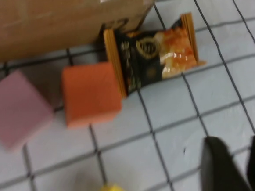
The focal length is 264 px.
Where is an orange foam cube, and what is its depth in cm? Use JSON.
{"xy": [91, 93], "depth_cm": 19.6}
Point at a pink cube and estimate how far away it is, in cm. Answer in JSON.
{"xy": [17, 109], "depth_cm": 17.9}
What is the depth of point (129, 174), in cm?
21.3
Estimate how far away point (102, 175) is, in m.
0.21
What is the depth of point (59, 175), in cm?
19.8
